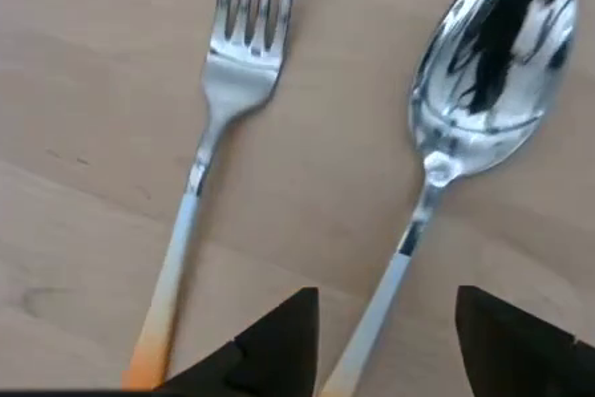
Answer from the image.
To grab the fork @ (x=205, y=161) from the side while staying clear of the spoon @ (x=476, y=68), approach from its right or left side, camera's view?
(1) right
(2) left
(2)
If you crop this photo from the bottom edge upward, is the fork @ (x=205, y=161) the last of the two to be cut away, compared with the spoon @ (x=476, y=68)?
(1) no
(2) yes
(1)
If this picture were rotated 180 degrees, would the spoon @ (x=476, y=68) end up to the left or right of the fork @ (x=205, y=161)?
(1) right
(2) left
(2)
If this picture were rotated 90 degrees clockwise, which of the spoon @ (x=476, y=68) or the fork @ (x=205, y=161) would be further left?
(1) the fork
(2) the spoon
(1)
